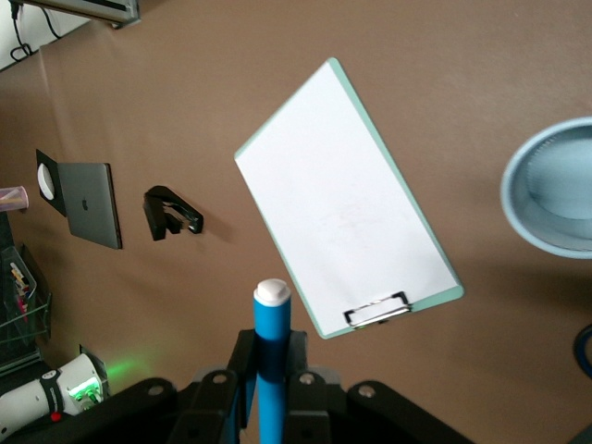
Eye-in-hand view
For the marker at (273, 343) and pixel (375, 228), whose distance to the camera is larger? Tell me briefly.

Pixel (375, 228) is the more distant one.

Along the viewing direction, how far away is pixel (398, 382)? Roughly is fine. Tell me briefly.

452 mm or so.

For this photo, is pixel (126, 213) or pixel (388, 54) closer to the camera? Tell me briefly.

Pixel (388, 54), by the look of it.

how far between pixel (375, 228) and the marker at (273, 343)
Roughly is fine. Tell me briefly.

287 mm

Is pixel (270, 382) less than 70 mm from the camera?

no

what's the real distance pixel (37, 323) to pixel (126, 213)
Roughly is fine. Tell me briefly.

About 1004 mm apart.

